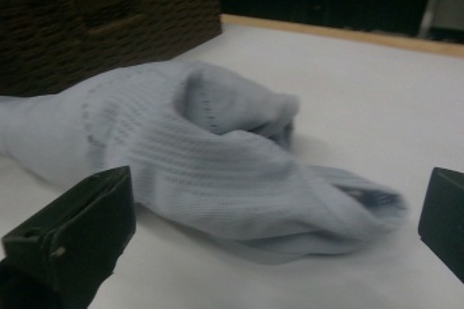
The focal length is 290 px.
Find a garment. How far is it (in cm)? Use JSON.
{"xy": [197, 162], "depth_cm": 14.1}
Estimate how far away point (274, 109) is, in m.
0.190
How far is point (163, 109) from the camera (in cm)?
14.1
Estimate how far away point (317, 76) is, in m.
0.359
